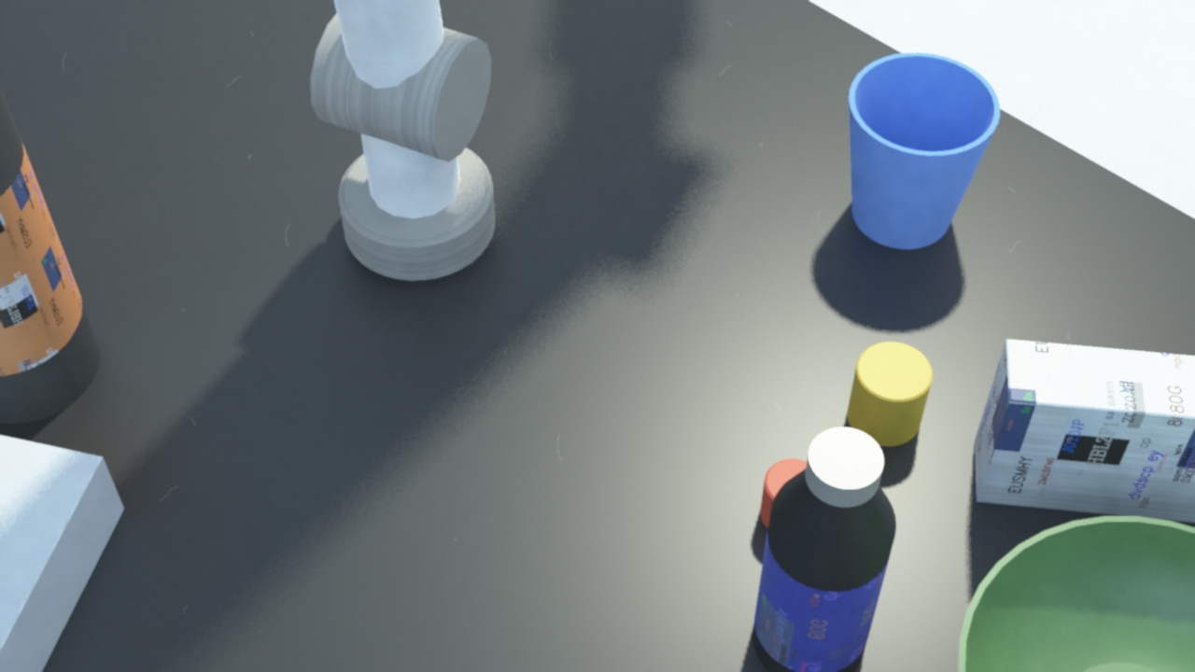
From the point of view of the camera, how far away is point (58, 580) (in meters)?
0.76

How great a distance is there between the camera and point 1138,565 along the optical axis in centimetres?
76.1

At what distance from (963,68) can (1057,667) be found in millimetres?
329

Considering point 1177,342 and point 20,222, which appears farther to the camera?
point 1177,342

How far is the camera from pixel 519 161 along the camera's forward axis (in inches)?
38.01

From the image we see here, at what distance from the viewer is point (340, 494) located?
2.685ft

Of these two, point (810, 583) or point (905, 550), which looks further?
point (905, 550)

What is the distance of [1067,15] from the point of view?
199.3 centimetres

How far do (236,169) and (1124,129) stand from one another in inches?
48.29

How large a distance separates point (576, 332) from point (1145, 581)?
31.6 centimetres

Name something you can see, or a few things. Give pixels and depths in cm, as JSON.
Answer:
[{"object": "bottle", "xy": [824, 558], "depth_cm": 66.8}, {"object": "cylinder", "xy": [890, 393], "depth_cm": 80.8}]

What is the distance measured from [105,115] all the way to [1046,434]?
0.58 m

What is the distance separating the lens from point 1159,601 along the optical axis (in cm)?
76.1

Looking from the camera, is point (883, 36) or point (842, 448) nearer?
point (842, 448)

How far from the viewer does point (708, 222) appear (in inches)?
36.81

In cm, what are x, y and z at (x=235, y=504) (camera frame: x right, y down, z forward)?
(-18.0, 8.4, 81.5)

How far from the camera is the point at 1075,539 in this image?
29.68 inches

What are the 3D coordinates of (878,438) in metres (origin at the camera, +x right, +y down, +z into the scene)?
(0.143, 0.052, 0.831)
